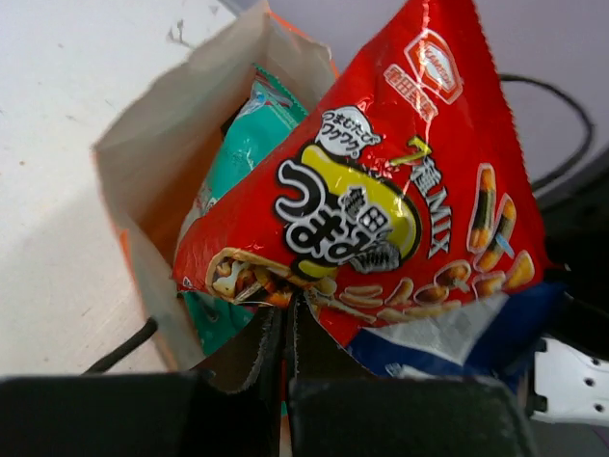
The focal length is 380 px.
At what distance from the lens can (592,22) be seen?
0.37 meters

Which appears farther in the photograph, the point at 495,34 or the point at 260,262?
the point at 495,34

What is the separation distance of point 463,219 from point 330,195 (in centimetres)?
4.1

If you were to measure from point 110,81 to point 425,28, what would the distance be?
43.5 centimetres

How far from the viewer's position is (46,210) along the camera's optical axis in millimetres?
364

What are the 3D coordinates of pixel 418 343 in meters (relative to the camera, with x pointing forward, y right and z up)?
(0.156, 0.048, -0.048)

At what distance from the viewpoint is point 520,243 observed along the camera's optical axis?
120 millimetres

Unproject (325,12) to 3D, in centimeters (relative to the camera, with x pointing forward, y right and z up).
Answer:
(50.8, 2.8, 29.4)

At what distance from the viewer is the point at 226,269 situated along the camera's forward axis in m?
0.11

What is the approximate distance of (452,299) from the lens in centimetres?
12.8

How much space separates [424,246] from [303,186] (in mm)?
40

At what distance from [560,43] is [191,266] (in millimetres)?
464

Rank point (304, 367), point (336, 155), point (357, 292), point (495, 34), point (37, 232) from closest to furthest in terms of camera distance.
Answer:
point (304, 367) < point (336, 155) < point (357, 292) < point (37, 232) < point (495, 34)

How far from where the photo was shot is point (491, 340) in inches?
5.69

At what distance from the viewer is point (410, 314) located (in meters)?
0.14

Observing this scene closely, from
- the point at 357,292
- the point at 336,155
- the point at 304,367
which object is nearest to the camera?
the point at 304,367

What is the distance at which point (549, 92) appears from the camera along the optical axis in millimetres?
435

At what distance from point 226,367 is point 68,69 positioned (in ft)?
1.54

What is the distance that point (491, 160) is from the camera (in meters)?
0.11

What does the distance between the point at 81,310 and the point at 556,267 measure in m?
0.37

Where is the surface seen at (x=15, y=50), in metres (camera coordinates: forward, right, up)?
(0.406, -0.309, 0.191)

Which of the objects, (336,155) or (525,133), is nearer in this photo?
(336,155)

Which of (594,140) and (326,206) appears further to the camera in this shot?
(594,140)
